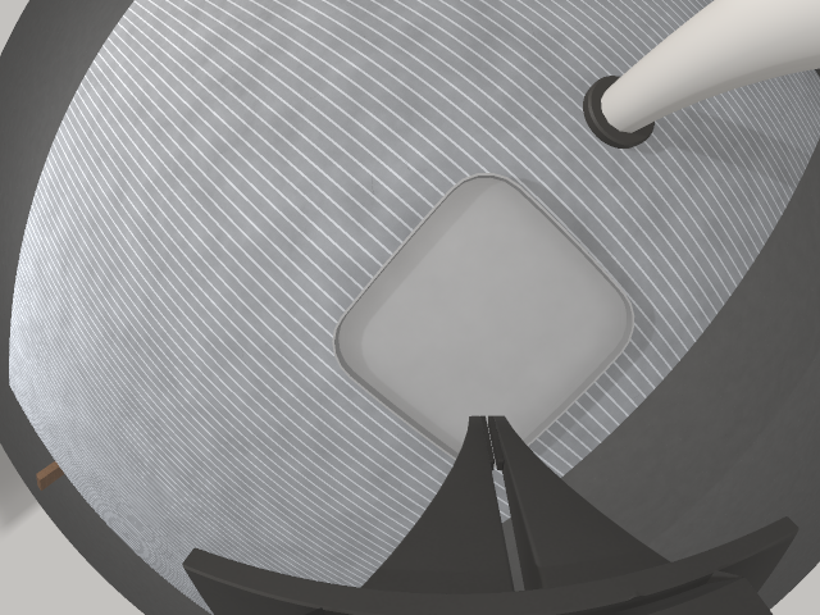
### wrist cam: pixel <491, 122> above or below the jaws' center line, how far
Around 205 mm up, I think.

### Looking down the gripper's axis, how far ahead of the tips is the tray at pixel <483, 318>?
270 mm along the approach axis.

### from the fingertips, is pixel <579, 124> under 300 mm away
no

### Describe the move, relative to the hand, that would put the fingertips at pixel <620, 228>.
187 mm to the right, 90 mm up and 269 mm forward, gripper frame.

